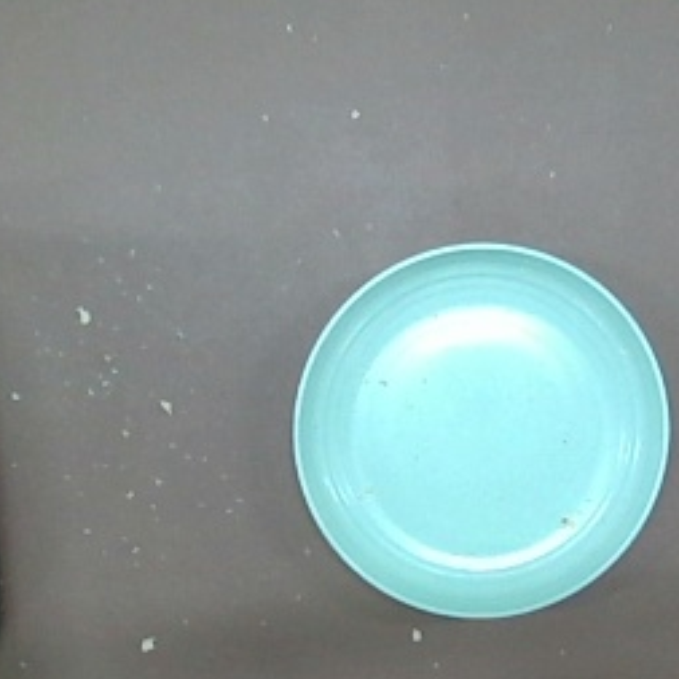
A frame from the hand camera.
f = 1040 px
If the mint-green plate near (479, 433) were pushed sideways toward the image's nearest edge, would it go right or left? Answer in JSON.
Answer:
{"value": "right"}
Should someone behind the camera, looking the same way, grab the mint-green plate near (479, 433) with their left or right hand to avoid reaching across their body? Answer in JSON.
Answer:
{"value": "right"}
